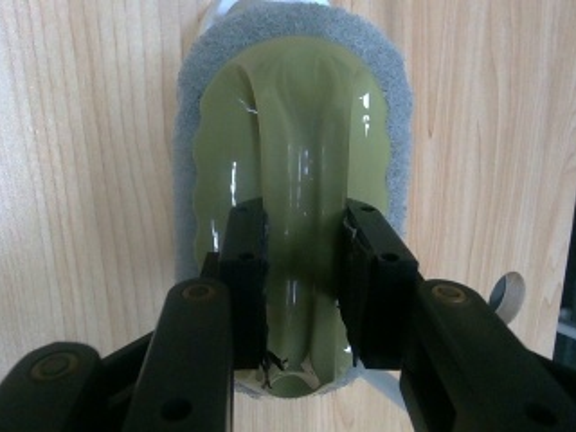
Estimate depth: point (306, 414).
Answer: approx. 26.2cm
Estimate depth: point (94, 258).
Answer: approx. 17.6cm
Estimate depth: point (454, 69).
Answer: approx. 26.6cm
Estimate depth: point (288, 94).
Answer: approx. 9.5cm
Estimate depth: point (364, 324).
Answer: approx. 8.1cm
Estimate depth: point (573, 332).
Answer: approx. 149.1cm
